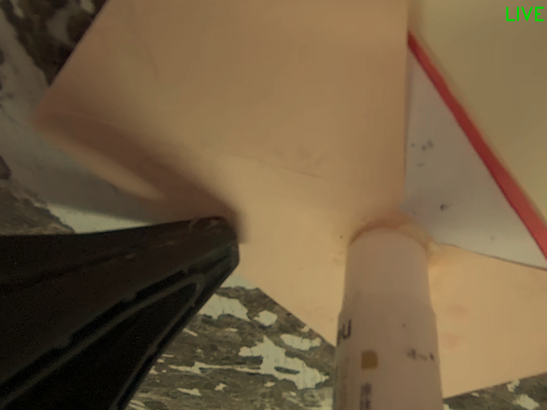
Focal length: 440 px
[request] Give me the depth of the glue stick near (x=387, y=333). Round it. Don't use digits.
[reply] four inches
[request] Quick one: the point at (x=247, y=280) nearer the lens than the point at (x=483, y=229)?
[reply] no
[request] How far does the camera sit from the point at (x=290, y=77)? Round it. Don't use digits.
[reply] four inches
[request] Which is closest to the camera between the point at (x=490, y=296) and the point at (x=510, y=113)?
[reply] the point at (x=510, y=113)
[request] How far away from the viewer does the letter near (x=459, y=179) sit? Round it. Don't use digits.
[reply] four inches
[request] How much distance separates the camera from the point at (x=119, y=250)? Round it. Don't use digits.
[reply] four inches
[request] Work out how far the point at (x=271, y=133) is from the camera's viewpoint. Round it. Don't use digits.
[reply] four inches
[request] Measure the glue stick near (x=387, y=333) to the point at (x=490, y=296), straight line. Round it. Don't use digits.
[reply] two inches
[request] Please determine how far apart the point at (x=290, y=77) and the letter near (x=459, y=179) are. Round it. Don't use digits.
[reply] two inches
